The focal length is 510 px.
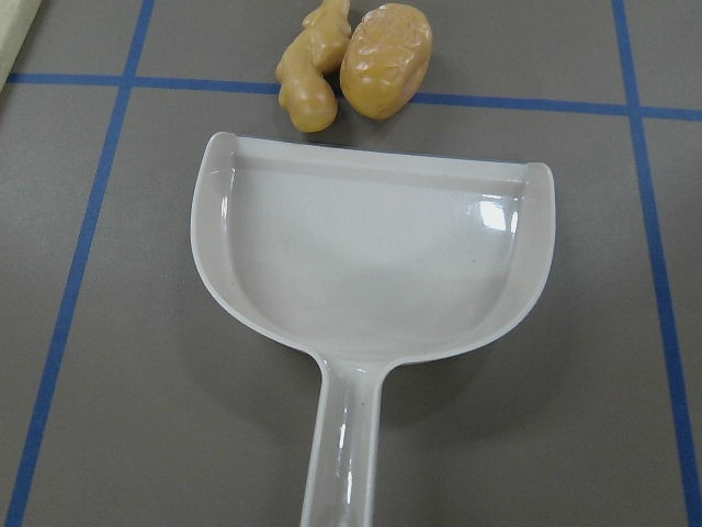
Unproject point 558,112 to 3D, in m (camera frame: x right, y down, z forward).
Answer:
(0.138, -0.103, 0.341)

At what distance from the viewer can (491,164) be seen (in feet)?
1.068

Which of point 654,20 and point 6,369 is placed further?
point 654,20

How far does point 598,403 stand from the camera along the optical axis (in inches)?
11.02

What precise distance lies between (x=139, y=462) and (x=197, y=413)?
0.038 m

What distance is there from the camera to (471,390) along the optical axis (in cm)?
28.2

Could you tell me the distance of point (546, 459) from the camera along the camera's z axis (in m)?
0.271

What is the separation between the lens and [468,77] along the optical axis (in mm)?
352

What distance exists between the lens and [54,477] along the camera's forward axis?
26.9 cm

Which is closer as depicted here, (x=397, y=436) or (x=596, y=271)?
(x=397, y=436)

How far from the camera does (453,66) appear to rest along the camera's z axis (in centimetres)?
35.4

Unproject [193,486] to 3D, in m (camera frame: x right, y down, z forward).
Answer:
(-0.083, 0.116, 0.268)

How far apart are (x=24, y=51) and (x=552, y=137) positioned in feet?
1.223

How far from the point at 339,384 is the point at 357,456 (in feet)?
0.111

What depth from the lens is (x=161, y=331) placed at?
0.294 meters

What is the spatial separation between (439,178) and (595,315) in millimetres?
123

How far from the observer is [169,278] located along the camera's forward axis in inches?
11.98

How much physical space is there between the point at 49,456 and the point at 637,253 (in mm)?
353

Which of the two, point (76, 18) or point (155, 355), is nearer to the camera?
point (155, 355)

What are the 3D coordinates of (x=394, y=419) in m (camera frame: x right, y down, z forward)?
(0.023, 0.083, 0.278)

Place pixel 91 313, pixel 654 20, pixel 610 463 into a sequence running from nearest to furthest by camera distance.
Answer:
pixel 610 463, pixel 91 313, pixel 654 20

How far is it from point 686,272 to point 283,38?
0.997 feet

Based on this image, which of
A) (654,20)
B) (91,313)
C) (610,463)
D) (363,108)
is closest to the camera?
(610,463)
